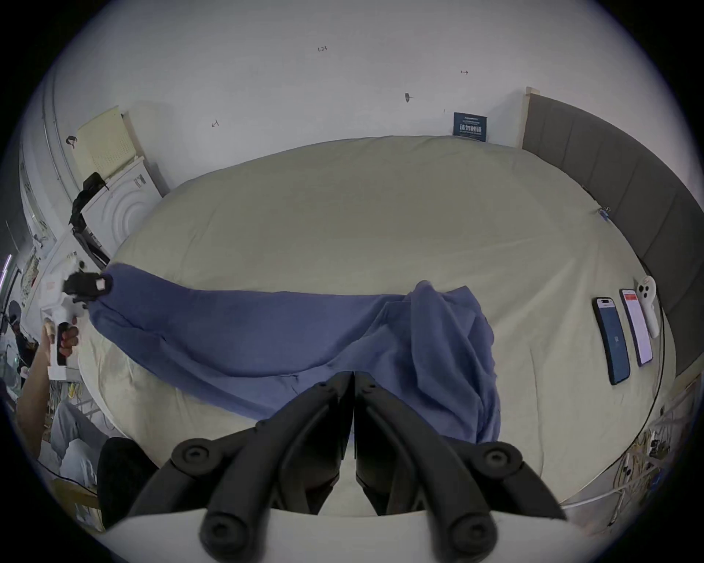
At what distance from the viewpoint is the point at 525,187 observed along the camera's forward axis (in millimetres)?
378

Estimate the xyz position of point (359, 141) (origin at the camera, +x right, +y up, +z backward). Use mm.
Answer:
(32, 584, -739)

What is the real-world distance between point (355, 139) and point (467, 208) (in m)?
0.685

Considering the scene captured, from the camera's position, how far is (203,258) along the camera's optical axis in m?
0.361

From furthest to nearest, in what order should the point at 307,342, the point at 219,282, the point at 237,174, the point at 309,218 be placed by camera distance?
1. the point at 237,174
2. the point at 309,218
3. the point at 219,282
4. the point at 307,342

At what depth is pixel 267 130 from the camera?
80.2cm

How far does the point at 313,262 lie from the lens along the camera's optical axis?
12.02 inches

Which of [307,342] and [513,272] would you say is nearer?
[307,342]

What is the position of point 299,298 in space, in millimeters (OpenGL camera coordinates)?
(-68, -22, -262)

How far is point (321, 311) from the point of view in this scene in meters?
0.246

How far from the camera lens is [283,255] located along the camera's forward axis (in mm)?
326

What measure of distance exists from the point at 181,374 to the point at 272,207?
38.4 centimetres

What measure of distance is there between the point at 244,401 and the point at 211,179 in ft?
3.493

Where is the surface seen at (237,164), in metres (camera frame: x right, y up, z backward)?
(-0.624, 0.638, -0.907)

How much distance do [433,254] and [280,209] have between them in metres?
0.330

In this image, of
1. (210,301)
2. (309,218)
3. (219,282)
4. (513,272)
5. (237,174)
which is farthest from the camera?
(237,174)

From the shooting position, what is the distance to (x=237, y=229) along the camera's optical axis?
15.94 inches

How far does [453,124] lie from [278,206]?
0.908 metres

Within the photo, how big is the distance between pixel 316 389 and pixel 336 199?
1.299 ft

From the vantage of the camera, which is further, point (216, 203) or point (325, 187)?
point (216, 203)

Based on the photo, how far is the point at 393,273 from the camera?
274 millimetres

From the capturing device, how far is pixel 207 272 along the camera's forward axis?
0.331m

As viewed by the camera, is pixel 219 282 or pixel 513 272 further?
pixel 219 282
